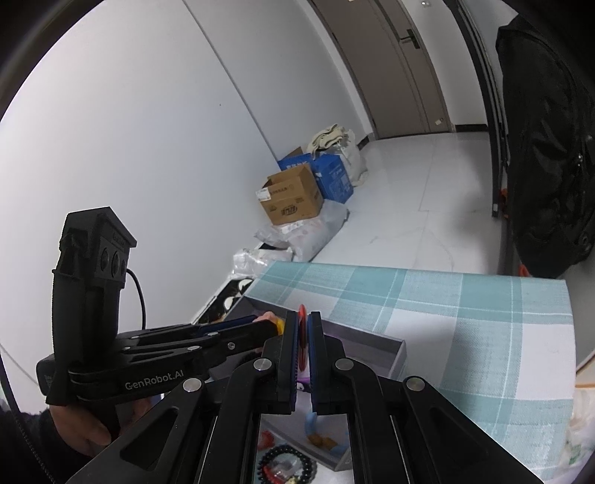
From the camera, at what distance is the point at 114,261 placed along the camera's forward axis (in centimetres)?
12.2

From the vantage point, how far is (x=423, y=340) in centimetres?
18.5

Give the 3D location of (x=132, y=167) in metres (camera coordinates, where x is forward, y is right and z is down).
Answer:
(0.683, -0.689, -0.369)

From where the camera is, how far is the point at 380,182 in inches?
53.87

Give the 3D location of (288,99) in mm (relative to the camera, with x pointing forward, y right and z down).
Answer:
(1279, -100, -1069)

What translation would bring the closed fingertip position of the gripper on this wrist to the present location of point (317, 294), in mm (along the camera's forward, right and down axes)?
(165, 17, 10)

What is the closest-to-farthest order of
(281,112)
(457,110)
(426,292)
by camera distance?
(426,292)
(281,112)
(457,110)

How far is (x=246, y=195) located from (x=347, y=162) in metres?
0.661

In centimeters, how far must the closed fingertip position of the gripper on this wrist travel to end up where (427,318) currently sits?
14.3

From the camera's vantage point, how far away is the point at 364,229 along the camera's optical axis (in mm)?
1079

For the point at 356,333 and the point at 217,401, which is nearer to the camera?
the point at 217,401

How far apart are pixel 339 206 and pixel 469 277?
1.012 meters

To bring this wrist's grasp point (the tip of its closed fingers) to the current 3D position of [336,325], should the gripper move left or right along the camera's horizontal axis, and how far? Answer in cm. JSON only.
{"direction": "right", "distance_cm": 2.5}

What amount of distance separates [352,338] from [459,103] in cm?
232.7

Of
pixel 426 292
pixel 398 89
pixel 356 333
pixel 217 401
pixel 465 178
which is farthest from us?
pixel 398 89

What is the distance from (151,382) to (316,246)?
99.6 cm

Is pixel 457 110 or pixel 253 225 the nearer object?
pixel 253 225

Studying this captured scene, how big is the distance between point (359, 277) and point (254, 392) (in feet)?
0.783

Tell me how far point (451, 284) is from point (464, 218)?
2.770ft

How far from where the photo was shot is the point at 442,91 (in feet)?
4.495

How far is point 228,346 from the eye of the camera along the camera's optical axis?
13.3 cm

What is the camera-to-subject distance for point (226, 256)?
1085 millimetres

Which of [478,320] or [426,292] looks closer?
[478,320]

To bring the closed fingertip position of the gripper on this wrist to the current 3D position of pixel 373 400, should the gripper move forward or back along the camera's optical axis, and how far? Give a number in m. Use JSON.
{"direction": "back", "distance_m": 0.071}

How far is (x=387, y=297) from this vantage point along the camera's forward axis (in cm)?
24.4

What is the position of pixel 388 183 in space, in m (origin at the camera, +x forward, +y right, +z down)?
(1.324, 0.532, -0.471)

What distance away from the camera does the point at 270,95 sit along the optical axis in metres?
1.158
